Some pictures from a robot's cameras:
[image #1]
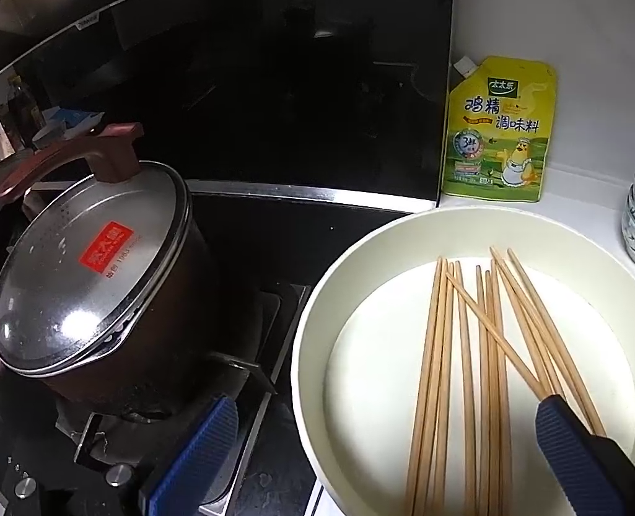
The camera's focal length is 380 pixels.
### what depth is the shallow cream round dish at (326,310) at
286 mm

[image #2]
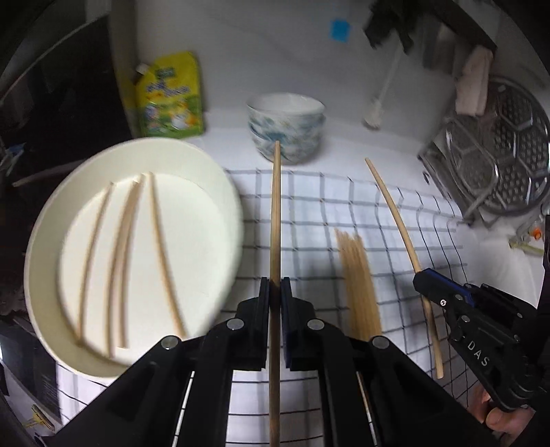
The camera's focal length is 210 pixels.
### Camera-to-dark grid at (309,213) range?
295 mm

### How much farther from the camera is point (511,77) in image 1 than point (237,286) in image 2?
120 mm

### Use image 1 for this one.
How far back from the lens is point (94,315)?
191 mm

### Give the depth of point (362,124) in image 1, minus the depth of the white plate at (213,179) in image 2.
156 mm

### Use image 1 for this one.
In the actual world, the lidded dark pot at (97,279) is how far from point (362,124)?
298 mm

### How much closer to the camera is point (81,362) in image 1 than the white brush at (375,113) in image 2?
174 mm

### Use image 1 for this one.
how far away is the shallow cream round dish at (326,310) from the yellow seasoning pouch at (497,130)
292 mm

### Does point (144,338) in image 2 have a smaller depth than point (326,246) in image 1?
yes

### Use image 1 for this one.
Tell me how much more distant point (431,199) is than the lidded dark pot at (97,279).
224 mm

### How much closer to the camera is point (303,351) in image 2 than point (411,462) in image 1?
162 mm

